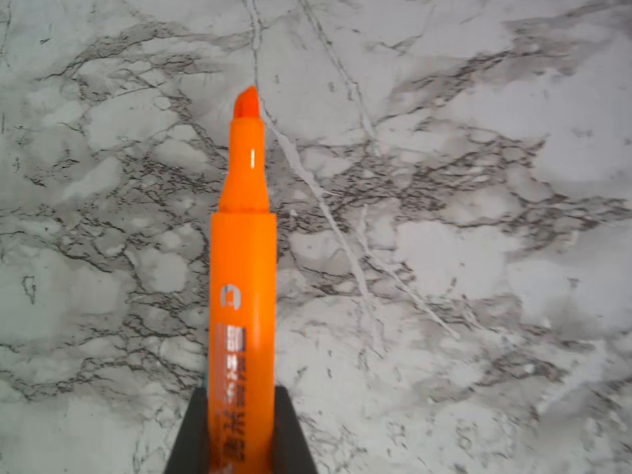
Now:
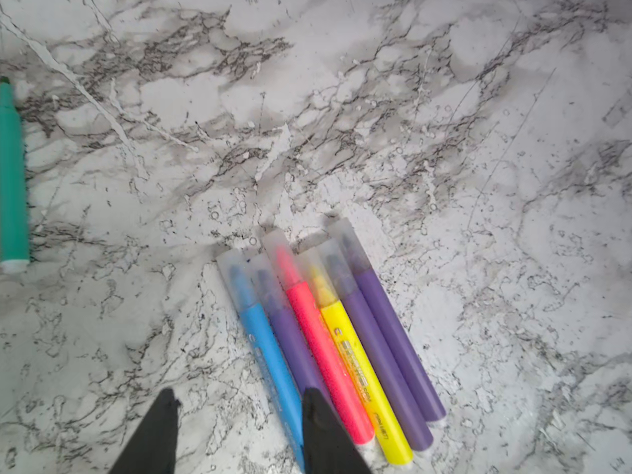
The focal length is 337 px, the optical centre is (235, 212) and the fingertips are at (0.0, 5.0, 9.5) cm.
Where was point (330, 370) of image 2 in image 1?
out of view
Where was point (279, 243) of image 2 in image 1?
out of view
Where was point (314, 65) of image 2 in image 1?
out of view
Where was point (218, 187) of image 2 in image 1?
[477, 403]
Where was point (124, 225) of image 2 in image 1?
[342, 409]
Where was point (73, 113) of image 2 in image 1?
[310, 239]
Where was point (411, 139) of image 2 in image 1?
out of view
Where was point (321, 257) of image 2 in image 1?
out of view
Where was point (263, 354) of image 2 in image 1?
out of view
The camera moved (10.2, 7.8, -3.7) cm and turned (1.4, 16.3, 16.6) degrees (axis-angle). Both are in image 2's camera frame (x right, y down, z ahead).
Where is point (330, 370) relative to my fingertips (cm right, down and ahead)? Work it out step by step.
In image 1: out of view, so can't triangulate
Estimated depth ~ 20.6 cm
Right of the camera ~ 5.8 cm
Down from the camera ~ 9.0 cm
Offset = (right, down, depth) - fingertips = (5.8, 9.0, 20.6) - (0.0, 5.0, 9.5) = (5.8, 4.0, 11.1) cm
Between the fingers? no
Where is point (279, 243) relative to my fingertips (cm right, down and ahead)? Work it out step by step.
In image 1: out of view, so can't triangulate
Estimated depth ~ 22.3 cm
Right of the camera ~ 2.9 cm
Down from the camera ~ 1.9 cm
Offset = (right, down, depth) - fingertips = (2.9, 1.9, 22.3) - (0.0, 5.0, 9.5) = (2.9, -3.1, 12.8) cm
Between the fingers? no
